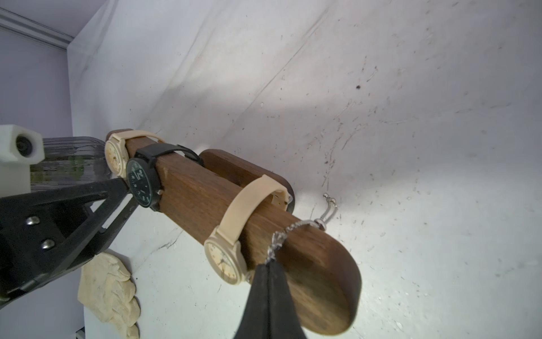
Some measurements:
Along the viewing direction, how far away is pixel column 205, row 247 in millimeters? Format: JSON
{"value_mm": 115}

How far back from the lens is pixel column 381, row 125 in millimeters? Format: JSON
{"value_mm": 150}

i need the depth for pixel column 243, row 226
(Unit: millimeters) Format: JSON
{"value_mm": 107}

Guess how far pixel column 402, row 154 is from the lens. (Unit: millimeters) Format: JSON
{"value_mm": 144}

